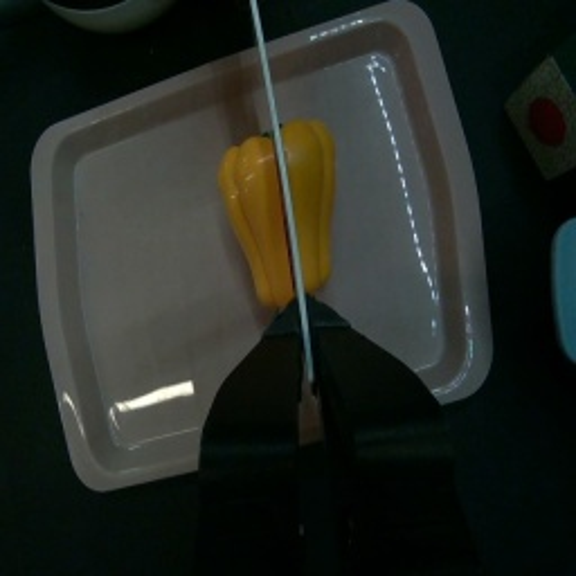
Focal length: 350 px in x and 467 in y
Query: Point to the pink board.
Result: (136, 271)
Query: Quick one: depth of the surface at (97, 282)? Report lengths in centimeters. Roughly is fine.
Result: 21 cm
Query: what is distance of the surface at (370, 426) to the camera
Report lengths in centimeters. Roughly is fine.
Result: 7 cm
